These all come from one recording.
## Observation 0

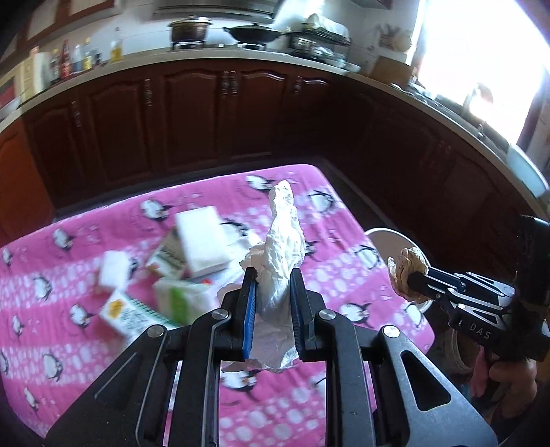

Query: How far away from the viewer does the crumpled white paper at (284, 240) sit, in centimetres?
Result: ~12.1 centimetres.
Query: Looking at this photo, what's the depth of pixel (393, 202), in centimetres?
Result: ~116.4 centimetres.
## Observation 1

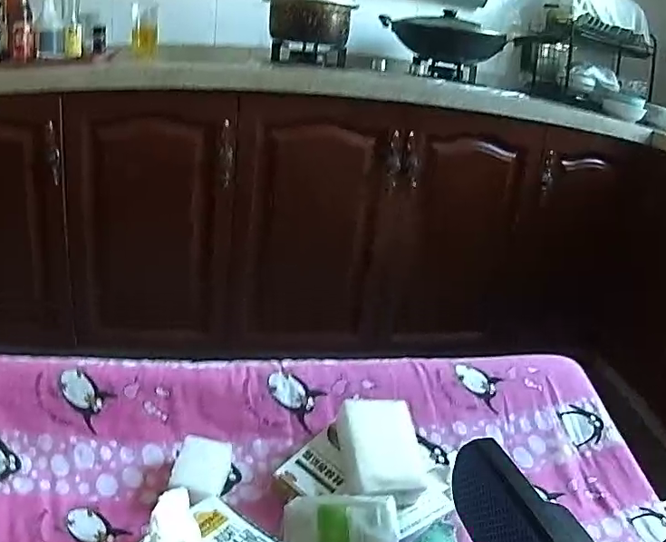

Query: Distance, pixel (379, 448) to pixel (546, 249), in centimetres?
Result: ~128.5 centimetres.
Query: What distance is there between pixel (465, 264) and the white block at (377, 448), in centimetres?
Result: ~114.1 centimetres.
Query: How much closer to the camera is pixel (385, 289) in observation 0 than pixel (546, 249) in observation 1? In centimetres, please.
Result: 124.0 centimetres.
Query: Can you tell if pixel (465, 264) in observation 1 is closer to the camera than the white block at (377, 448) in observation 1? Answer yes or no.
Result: No.
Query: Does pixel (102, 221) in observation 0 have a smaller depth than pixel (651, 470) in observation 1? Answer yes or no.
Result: Yes.
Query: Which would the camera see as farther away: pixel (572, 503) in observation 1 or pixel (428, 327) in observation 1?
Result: Pixel (428, 327) in observation 1.
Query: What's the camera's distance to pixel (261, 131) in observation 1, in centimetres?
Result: ~124.7 centimetres.
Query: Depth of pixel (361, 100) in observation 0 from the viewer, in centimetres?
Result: ~112.0 centimetres.
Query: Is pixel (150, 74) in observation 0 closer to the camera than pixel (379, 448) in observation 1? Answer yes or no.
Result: No.
